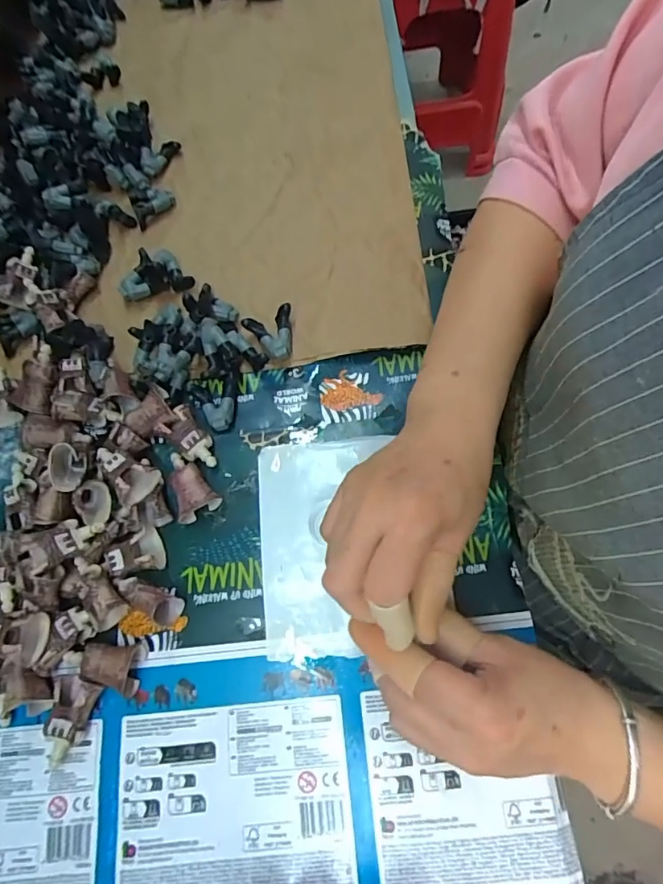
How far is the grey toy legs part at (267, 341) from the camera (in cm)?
37.4
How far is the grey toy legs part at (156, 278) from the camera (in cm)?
39.9
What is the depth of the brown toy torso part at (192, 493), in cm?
34.0
